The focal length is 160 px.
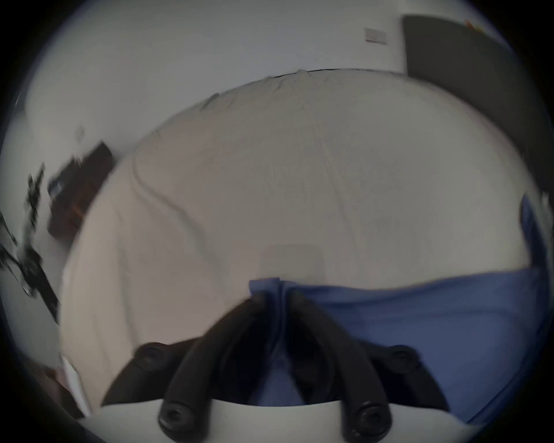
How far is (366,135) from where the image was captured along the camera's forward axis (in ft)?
0.693

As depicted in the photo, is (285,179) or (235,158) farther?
(235,158)

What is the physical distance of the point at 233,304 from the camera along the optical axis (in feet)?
0.399

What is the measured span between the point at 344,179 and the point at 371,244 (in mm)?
81

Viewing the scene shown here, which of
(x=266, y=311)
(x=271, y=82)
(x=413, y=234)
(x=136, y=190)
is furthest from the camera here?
(x=271, y=82)

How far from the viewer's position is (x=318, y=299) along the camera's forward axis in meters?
0.114

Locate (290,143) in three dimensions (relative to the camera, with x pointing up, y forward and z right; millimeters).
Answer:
(122, 233, 20)

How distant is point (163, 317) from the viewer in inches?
4.76

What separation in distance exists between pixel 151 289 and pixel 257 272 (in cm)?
13.0

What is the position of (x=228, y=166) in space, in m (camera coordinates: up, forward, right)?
(0.085, 0.233, -0.073)

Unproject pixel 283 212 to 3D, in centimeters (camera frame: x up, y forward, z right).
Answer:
(1.0, 16.3, 0.7)

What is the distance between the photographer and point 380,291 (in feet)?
0.349

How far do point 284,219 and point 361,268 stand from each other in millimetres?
84

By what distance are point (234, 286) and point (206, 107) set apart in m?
0.801

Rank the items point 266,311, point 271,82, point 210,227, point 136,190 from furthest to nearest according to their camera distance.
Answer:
point 271,82, point 136,190, point 210,227, point 266,311

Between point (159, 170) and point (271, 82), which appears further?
point (271, 82)

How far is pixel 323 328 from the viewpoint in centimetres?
6.4

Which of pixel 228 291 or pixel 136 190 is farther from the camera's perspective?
pixel 136 190

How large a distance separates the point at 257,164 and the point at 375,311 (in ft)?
0.712

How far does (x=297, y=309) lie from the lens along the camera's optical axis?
0.081 metres

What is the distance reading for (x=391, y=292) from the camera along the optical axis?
4.04 inches

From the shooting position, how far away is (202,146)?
1.016 ft

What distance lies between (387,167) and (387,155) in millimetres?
27
